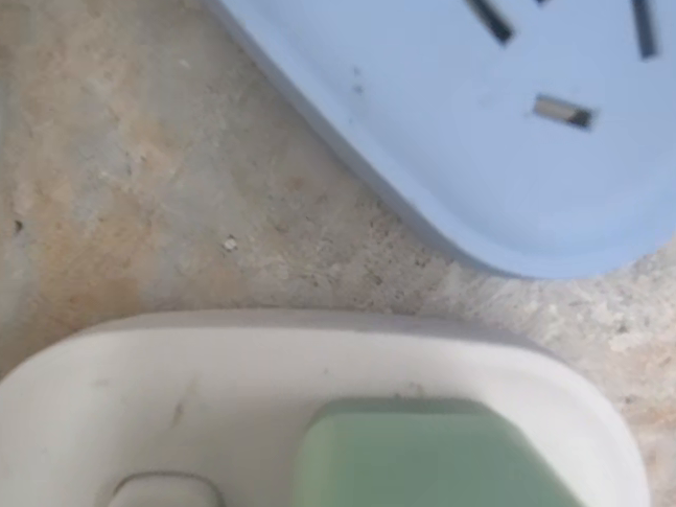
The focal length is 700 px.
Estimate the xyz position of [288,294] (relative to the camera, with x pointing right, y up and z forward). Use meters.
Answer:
(-0.008, -0.007, 0.121)

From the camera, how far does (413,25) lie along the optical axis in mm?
90

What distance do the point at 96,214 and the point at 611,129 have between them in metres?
0.081

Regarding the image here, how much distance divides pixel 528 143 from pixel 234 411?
0.173 feet

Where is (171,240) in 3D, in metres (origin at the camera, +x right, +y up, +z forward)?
(-0.028, 0.001, 0.121)

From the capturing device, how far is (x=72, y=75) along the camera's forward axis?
0.395ft

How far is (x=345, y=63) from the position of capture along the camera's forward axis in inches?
3.55

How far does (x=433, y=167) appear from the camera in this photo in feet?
0.296

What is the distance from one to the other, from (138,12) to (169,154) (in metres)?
0.021

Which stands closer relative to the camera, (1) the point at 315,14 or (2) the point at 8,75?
(1) the point at 315,14

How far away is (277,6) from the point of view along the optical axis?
0.296ft

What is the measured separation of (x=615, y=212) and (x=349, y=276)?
0.046 metres

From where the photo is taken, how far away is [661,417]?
0.396 ft

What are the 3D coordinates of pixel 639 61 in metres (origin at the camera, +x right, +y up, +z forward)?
(0.037, 0.021, 0.090)

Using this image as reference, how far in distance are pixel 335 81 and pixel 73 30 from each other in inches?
2.08

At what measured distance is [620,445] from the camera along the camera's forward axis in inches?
4.05

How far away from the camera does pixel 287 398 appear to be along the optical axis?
3.93 inches

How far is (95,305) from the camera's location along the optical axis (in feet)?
0.397

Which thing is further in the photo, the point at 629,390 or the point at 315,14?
the point at 629,390
